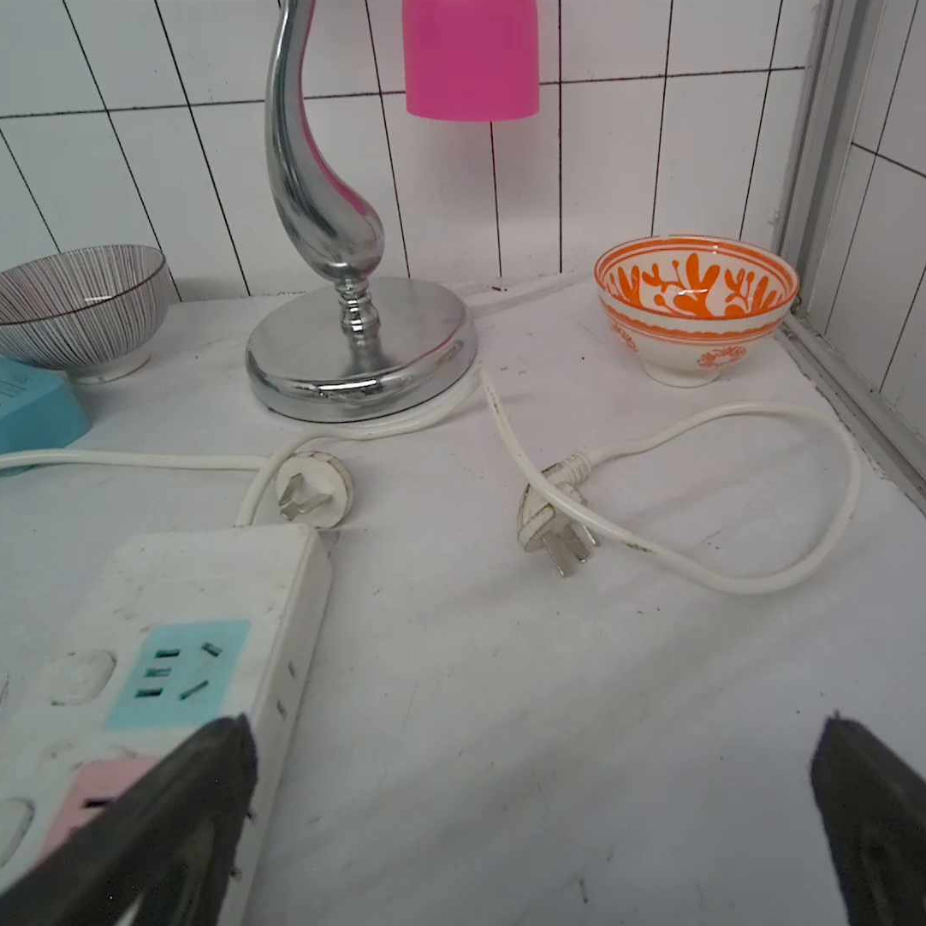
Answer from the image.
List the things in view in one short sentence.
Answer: There is a lamp, two bowls, a power strip, two plugs with white cords, a blue object and dark gripper tips.
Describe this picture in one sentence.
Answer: A chrome lamp with a pink shade stands on a white surface between two patterned bowls, with a white power strip and loose plugs in front of it.
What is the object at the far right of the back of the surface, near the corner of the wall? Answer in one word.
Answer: Bowl
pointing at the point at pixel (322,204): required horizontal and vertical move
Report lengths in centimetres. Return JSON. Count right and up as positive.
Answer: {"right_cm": -12.0, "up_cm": 4.8}
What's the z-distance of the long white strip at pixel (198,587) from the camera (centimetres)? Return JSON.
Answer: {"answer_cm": 21.3}
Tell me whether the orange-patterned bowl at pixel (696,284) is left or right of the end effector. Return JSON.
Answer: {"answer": "right"}
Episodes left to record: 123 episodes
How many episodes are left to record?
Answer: There are 123 episodes left to record.
